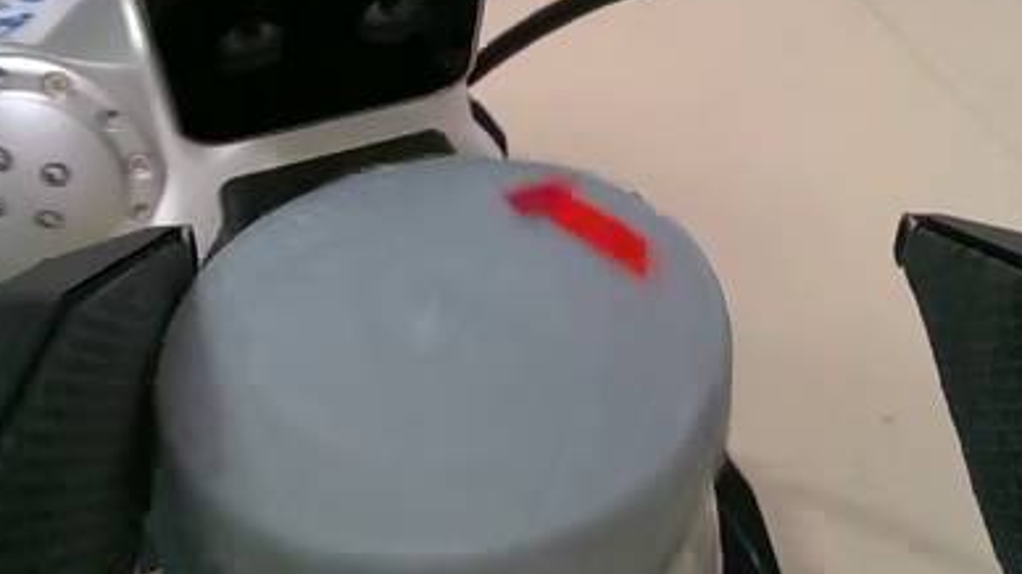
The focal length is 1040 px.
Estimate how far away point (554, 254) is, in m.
0.089
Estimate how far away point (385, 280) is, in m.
0.088
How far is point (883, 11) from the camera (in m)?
0.510
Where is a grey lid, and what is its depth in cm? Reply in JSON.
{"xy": [420, 385], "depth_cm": 7.9}
